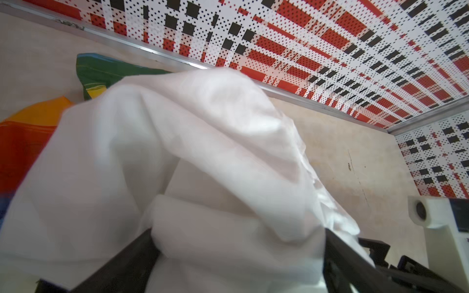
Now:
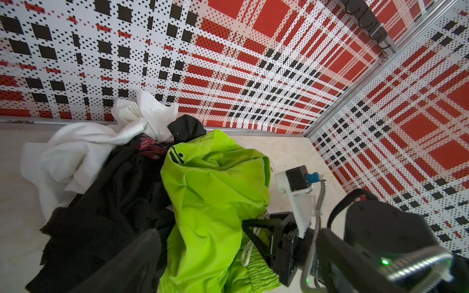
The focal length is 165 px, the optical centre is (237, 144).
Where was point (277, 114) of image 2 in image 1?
[371, 94]
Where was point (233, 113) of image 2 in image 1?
[315, 79]
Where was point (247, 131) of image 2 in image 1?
[322, 107]
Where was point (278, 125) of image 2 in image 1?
[363, 109]
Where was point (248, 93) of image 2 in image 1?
[355, 51]
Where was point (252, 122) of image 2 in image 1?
[333, 97]
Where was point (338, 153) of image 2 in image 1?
[437, 169]
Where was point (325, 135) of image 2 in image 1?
[422, 139]
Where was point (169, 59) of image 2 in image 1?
out of view
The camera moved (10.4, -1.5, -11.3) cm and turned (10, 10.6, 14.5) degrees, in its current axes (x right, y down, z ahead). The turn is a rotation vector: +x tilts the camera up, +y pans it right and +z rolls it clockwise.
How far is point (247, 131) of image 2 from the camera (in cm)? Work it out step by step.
Match in image 1: (322, 107)
Lens distortion: small
With the camera's turn undone = (322, 107) rotated by (-10, -10.6, -14.5) degrees = (278, 123)
Shift in x = 278 − 247 = 31 px
Pixels from centre = 278 − 237 = 41 px
Depth = (focal length × move right − pixels from centre × move ahead) / shift = (165 × 10.4 − 41 × (-11.3)) / 31 = (1716 − (-463.3)) / 31 = 2179.3 / 31 = 70.3 cm
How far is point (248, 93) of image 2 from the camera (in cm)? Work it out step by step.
Match in image 1: (355, 51)
Lens distortion: small, but non-square pixels can throw off triangulation
Depth ≈ 56.0 cm
